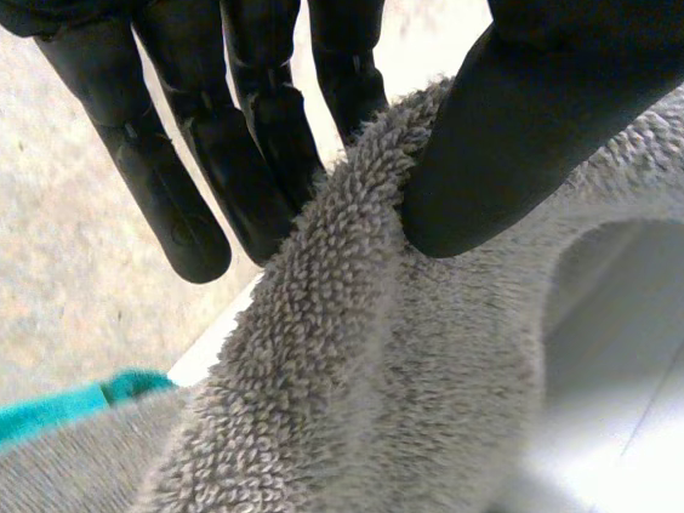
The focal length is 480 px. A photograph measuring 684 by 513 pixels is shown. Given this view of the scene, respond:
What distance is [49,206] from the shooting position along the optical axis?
0.555 metres

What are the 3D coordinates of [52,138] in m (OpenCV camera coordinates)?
(-0.343, -0.140, 0.554)

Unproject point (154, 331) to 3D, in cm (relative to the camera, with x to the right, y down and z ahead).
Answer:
(-24.9, 10.0, 62.3)

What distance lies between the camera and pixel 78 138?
567mm

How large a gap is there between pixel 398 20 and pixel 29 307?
685 millimetres

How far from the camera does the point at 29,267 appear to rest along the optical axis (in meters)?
0.548

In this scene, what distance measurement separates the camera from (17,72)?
533mm

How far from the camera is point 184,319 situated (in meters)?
0.642

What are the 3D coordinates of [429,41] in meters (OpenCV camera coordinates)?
(0.149, -0.365, 0.819)

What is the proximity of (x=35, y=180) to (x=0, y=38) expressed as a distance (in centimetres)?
15.9

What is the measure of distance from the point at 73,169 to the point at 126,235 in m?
0.100

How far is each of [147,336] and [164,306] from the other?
0.045 m

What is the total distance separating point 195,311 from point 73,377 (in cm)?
17.0

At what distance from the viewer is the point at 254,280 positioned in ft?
2.244

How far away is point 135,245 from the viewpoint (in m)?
0.606

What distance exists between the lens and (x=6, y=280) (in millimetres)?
538

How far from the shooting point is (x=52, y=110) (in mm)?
553

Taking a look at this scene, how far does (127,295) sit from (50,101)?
0.249 metres
